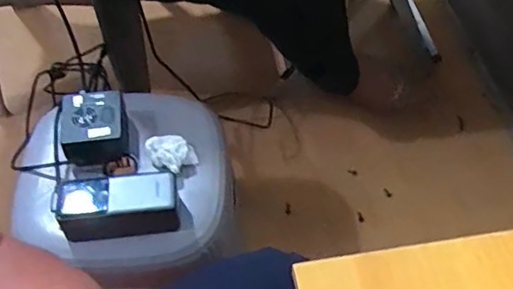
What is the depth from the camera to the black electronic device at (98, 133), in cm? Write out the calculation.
Opposite edges: (93, 92), (93, 165)
Physical size parallel to the image plane ≈ 9.1 cm
Size in pixels = 165 - 92 = 73 px
Focal length ≈ 540 px
Distance = focal length * physical size / size in pixels = 540 * 9.1 / 73 = 67.3 cm
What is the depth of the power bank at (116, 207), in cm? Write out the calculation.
Opposite edges: (55, 213), (177, 200)
Physical size parallel to the image plane ≈ 13.8 cm
Size in pixels = sqrt((177 - 55)^2 + (213 - 200)^2) = 123 px
Distance = focal length * physical size / size in pixels = 540 * 13.8 / 123 = 60.6 cm
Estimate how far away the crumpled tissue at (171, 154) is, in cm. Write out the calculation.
Opposite edges: (148, 154), (196, 154)
Physical size parallel to the image plane ≈ 5.9 cm
Size in pixels = 196 - 148 = 48 px
Distance = focal length * physical size / size in pixels = 540 * 5.9 / 48 = 66.4 cm
